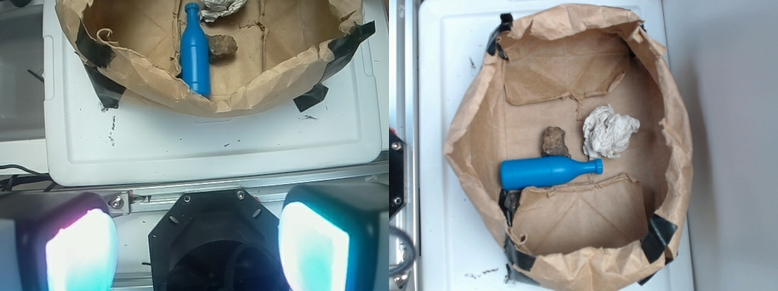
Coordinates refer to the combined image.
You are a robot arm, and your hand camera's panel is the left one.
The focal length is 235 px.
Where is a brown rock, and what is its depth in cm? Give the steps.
Pixel: (222, 47)
Edges: (210, 48), (236, 43)
Apparent size = √((236 - 210)² + (48 - 43)²) = 26 px
Real size ≈ 2.9 cm
Depth = focal length · real size / apparent size = 235 · 2.9 / 26 = 26.2 cm
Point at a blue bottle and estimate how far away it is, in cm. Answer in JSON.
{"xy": [195, 53], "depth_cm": 25.6}
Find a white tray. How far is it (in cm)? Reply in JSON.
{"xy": [205, 142], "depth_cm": 28.0}
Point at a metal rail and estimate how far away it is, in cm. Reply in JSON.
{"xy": [257, 181], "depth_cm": 27.5}
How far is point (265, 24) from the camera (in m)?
0.274
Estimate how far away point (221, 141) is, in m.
0.279
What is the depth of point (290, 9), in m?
0.276
